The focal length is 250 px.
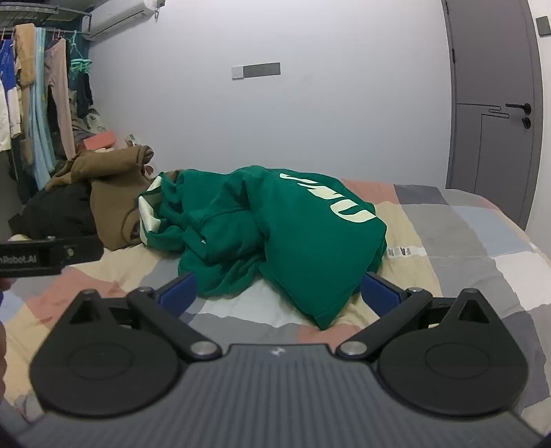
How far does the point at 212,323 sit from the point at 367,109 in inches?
68.41

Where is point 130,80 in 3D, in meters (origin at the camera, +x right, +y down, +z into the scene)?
(-1.240, -1.139, 1.696)

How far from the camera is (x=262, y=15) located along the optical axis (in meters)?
1.435

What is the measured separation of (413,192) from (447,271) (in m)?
0.387

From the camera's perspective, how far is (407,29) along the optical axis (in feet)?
4.353

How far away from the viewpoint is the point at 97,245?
1.796 feet

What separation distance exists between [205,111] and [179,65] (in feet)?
1.482

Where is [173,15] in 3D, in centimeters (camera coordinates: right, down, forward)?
(-82.7, -159.5, 145.9)

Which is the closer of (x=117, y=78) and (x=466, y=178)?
(x=466, y=178)

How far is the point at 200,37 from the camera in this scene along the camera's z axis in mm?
1533

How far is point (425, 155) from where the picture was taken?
1.680m

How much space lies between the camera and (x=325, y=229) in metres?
0.407

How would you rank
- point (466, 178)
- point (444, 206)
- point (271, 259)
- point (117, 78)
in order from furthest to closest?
point (117, 78)
point (466, 178)
point (444, 206)
point (271, 259)

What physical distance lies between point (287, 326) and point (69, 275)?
20.16 inches

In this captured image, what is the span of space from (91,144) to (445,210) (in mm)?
2240

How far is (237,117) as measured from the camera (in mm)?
1760

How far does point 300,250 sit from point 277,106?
155.8cm

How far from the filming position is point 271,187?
461 mm

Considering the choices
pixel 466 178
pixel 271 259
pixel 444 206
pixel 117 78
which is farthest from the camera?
pixel 117 78

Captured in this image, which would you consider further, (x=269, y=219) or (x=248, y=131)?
(x=248, y=131)

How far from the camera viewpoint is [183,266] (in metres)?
0.414

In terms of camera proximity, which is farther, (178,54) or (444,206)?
(178,54)

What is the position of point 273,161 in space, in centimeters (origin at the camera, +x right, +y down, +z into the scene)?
(-1.5, -38.2, 185.3)
